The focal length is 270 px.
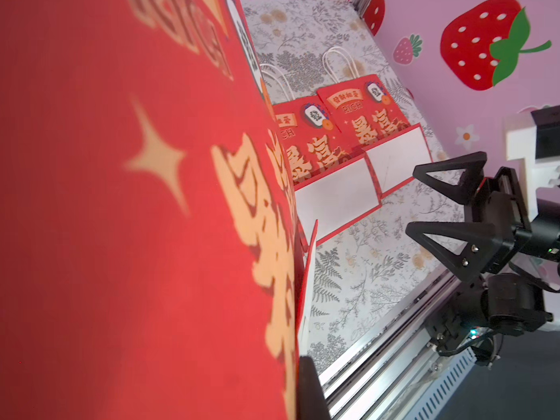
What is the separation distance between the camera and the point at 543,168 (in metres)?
0.206

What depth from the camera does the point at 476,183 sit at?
0.308m

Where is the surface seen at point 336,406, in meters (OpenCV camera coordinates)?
(0.085, 0.274, 0.391)

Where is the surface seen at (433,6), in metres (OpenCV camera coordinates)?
(0.371, -0.457, 0.617)

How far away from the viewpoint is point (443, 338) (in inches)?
18.24

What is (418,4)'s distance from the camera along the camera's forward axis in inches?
25.36

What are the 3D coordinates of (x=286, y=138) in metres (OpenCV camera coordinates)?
(0.013, -0.127, 0.512)

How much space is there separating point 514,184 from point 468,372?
383mm

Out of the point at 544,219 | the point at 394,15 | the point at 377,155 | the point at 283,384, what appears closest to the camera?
the point at 283,384

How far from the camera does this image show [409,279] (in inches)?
19.69

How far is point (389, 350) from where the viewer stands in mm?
442

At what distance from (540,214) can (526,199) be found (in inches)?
1.19

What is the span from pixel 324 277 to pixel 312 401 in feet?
1.303

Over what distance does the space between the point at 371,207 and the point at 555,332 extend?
519 millimetres

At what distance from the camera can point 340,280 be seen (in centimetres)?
46.1

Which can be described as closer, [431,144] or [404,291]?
[404,291]

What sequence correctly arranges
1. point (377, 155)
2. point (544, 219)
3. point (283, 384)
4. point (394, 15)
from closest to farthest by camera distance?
point (283, 384), point (544, 219), point (377, 155), point (394, 15)

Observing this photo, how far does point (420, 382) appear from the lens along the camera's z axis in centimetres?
43.4

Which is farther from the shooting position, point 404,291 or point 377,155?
point 377,155

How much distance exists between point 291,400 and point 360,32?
83.6cm

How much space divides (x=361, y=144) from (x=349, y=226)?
183mm

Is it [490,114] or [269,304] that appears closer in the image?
[269,304]

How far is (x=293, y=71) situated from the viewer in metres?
0.588
